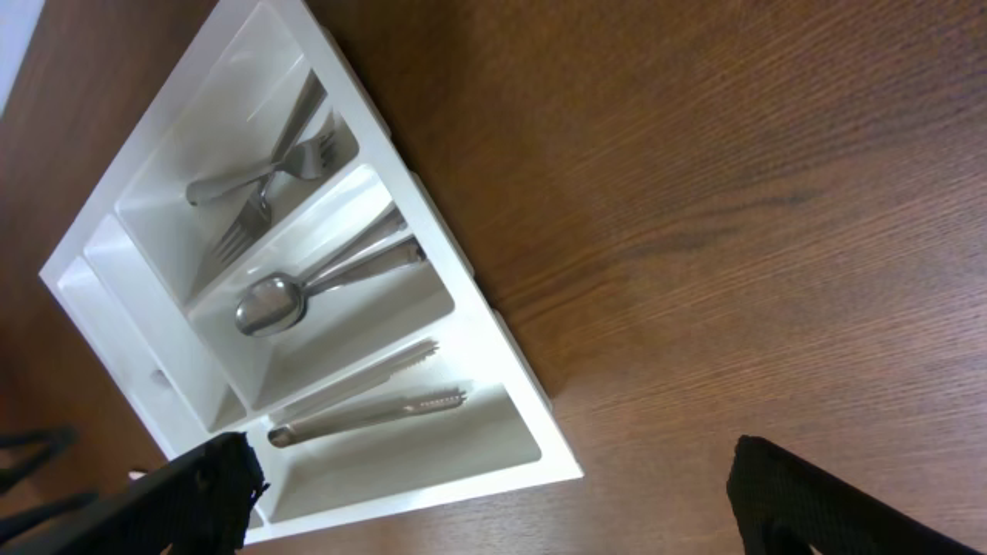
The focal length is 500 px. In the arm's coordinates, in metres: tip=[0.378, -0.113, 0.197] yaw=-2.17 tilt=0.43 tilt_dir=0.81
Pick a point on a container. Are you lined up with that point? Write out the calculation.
Container: pixel (492, 333)
Going straight down, the gripper lands at: (648, 218)
Error right in the picture ≈ -0.069 m
Error up in the picture ≈ -0.062 m
Picture right, in the arm's axes = (cos(yaw), sin(yaw)) = (cos(-2.17), sin(-2.17)) = (-0.564, -0.826)
Picture up, in the arm's axes = (-sin(yaw), cos(yaw)) = (0.826, -0.564)
Move = error right × picture right + error up × picture up = -0.069 × (-0.564, -0.826) + (-0.062) × (0.826, -0.564) = (-0.012, 0.092) m
New position = tip + move = (0.378, -0.113) + (-0.012, 0.092) = (0.366, -0.021) m
Length of the move = √((-0.012)² + 0.092²) = 0.093 m
Lined up (within 0.02 m)? 0.093 ≥ 0.02, so no
